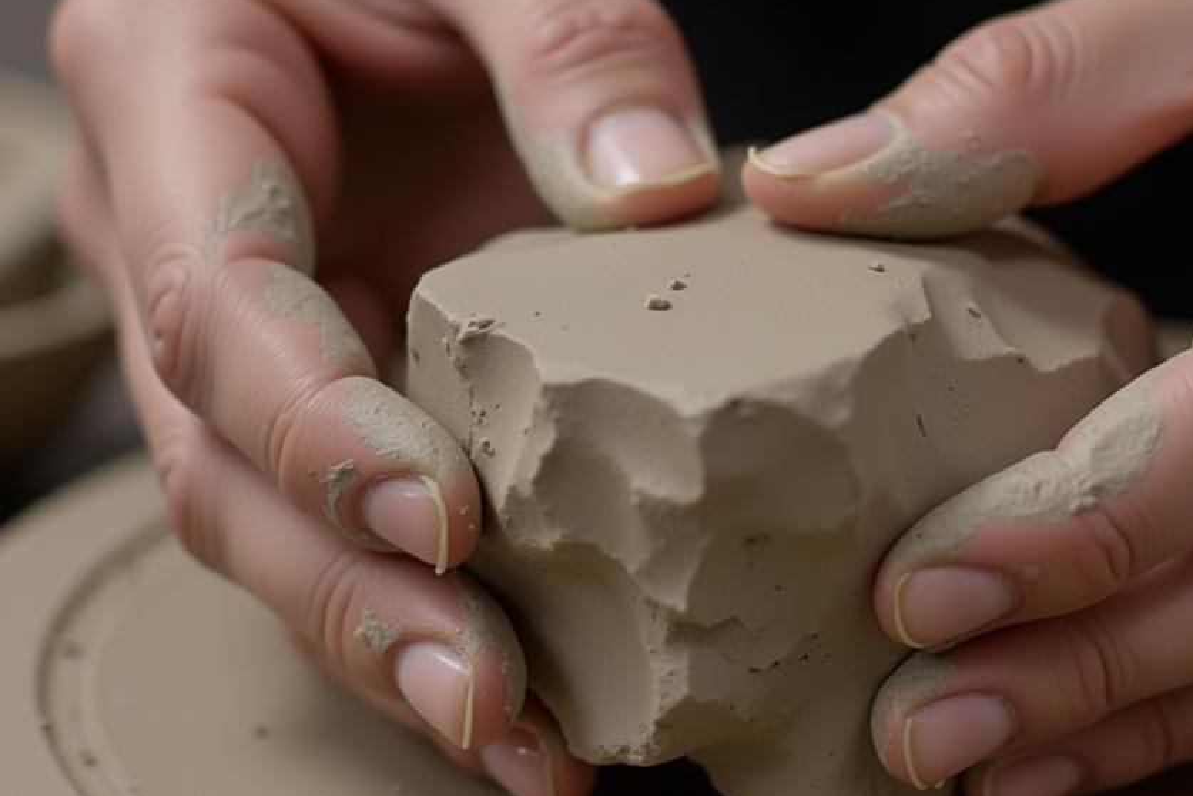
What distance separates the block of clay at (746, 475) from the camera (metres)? 0.33m
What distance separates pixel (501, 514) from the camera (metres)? 0.35m
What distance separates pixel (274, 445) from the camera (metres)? 0.37m
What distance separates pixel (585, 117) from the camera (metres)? 0.40m
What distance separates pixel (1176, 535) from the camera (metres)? 0.35m
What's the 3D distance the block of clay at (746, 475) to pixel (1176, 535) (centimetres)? 6cm
